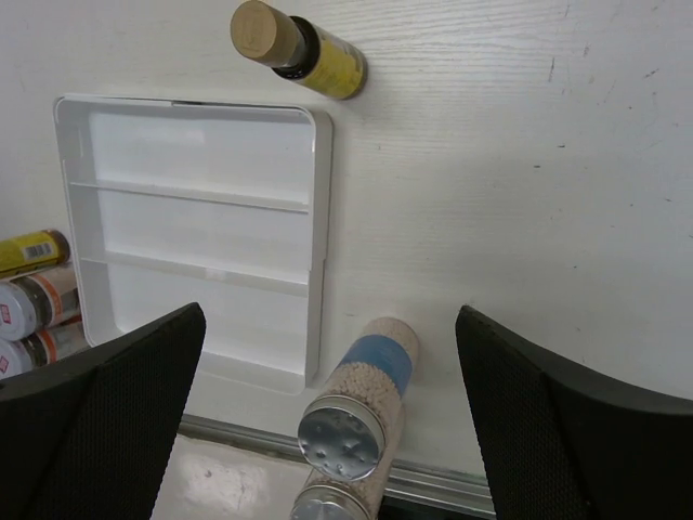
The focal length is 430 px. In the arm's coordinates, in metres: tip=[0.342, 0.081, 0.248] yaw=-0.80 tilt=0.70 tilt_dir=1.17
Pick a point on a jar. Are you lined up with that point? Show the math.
Jar: pixel (348, 428)
Spot straight below the gripper: (424, 222)
Offset right in the picture ≈ -0.021 m
Offset up in the picture ≈ -0.112 m
Picture right, in the arm's axes = (cos(yaw), sin(yaw)) = (cos(-0.80), sin(-0.80)) = (0.697, -0.717)
Picture up, in the arm's axes = (-sin(yaw), cos(yaw)) = (0.717, 0.697)
Move = offset right · picture right + offset up · picture up = -0.021 · (0.697, -0.717) + (-0.112) · (0.717, 0.697) = (-0.095, -0.063) m
Target = tip + move = (0.342, 0.081) + (-0.095, -0.063) = (0.247, 0.018) m
Length of the move = √((-0.095)² + (-0.063)²) = 0.114 m
Lined up (within 0.02 m)? 0.114 ≥ 0.02, so no
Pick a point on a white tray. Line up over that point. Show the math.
White tray: pixel (198, 200)
Spot straight below the gripper: (424, 222)
Offset right in the picture ≈ -0.224 m
Offset up in the picture ≈ 0.009 m
Picture right, in the arm's axes = (cos(yaw), sin(yaw)) = (cos(-0.80), sin(-0.80)) = (0.697, -0.717)
Picture up, in the arm's axes = (-sin(yaw), cos(yaw)) = (0.717, 0.697)
Move = offset right · picture right + offset up · picture up = -0.224 · (0.697, -0.717) + 0.009 · (0.717, 0.697) = (-0.150, 0.167) m
Target = tip + move = (0.342, 0.081) + (-0.150, 0.167) = (0.192, 0.248) m
Length of the move = √((-0.150)² + 0.167²) = 0.224 m
Lined up to begin with (within 0.02 m)? 0.224 ≥ 0.02, so no
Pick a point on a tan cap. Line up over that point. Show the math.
Tan cap: pixel (263, 33)
Spot straight below the gripper: (424, 222)
Offset right in the picture ≈ -0.067 m
Offset up in the picture ≈ 0.115 m
Picture right, in the arm's axes = (cos(yaw), sin(yaw)) = (cos(-0.80), sin(-0.80)) = (0.697, -0.717)
Picture up, in the arm's axes = (-sin(yaw), cos(yaw)) = (0.717, 0.697)
Move = offset right · picture right + offset up · picture up = -0.067 · (0.697, -0.717) + 0.115 · (0.717, 0.697) = (0.036, 0.128) m
Target = tip + move = (0.342, 0.081) + (0.036, 0.128) = (0.378, 0.209) m
Length of the move = √(0.036² + 0.128²) = 0.133 m
Lined up to begin with (within 0.02 m)? 0.133 ≥ 0.02, so no
